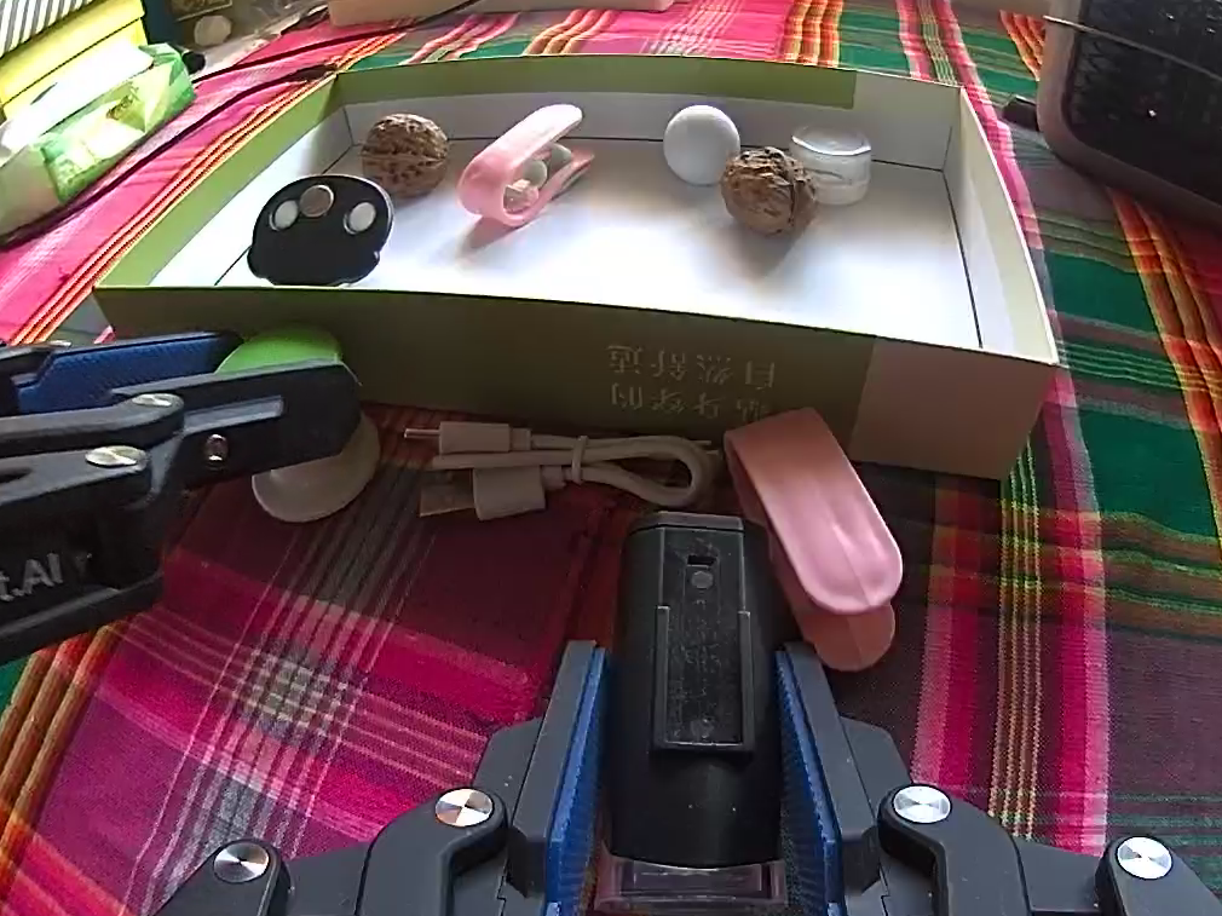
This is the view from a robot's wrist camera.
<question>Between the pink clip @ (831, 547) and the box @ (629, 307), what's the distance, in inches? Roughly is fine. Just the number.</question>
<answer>2</answer>
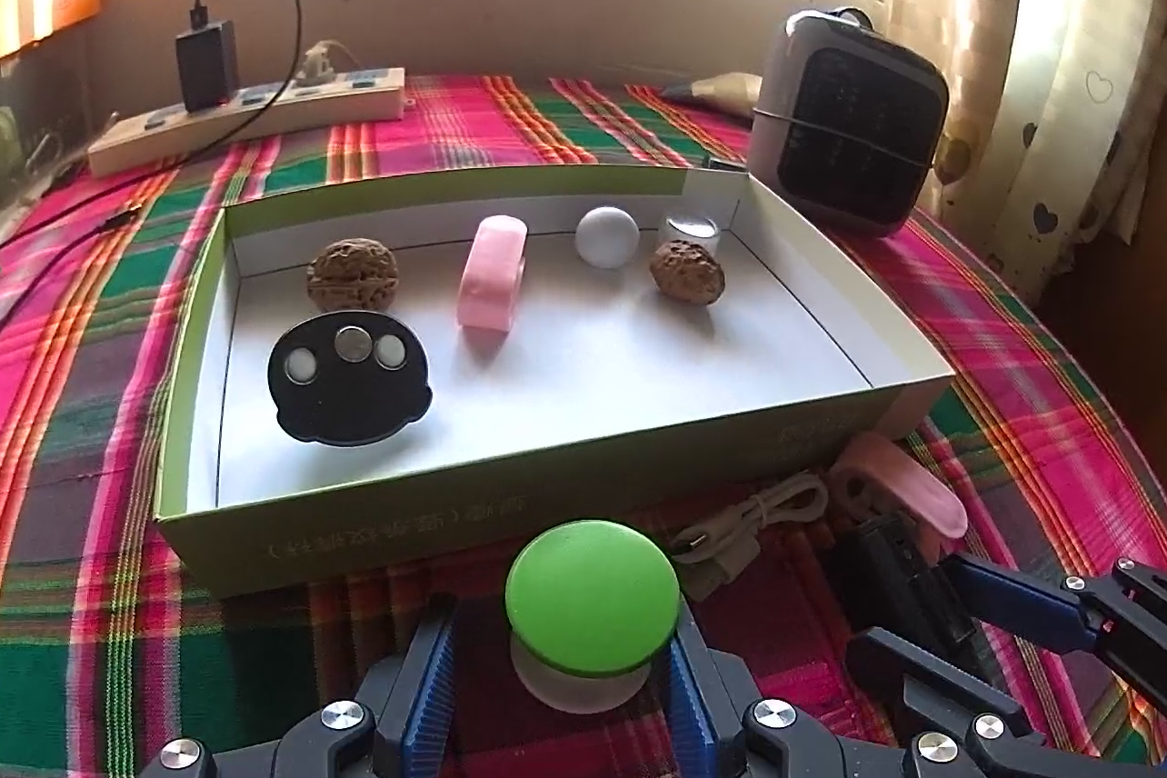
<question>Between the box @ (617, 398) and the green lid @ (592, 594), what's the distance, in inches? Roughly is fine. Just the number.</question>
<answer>3</answer>
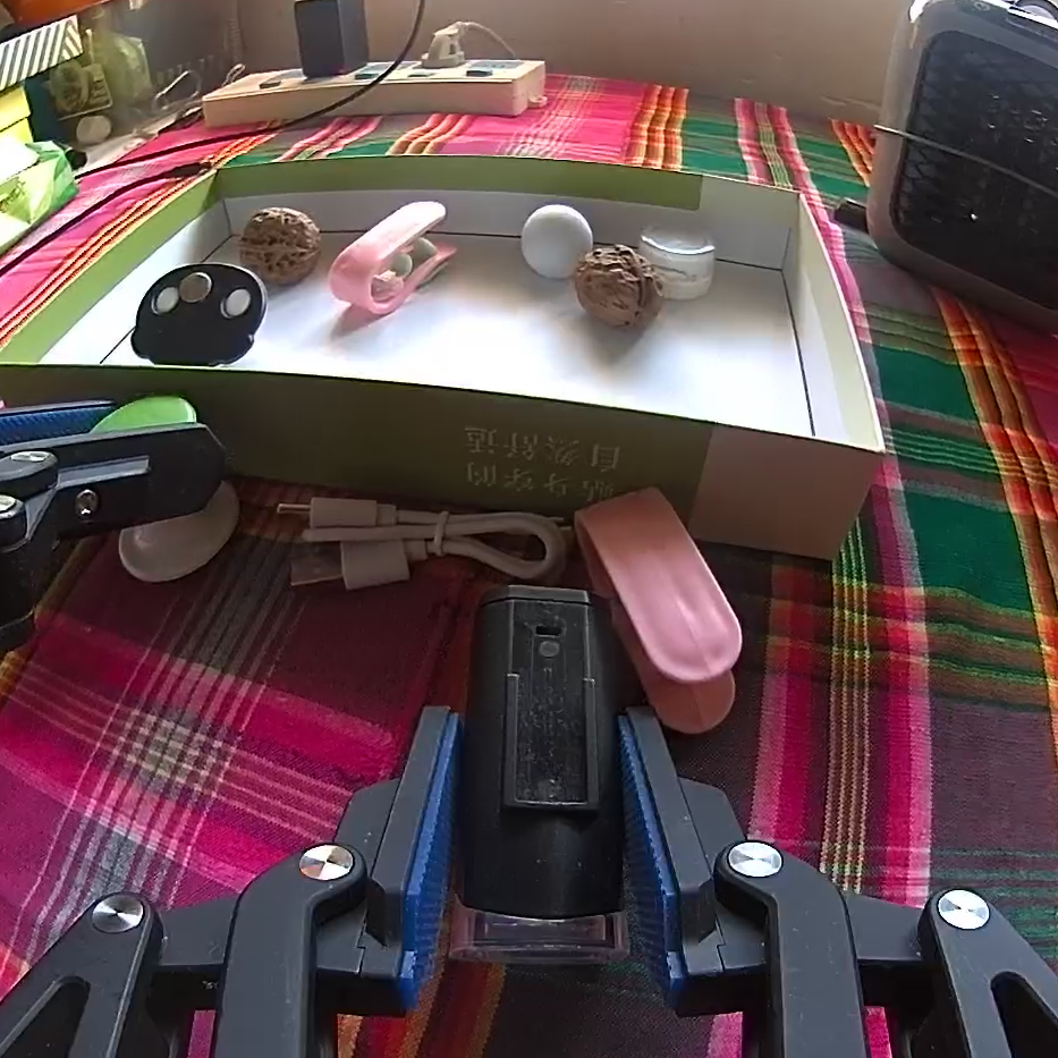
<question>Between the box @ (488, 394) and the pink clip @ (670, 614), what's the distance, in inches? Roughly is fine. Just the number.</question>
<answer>2</answer>
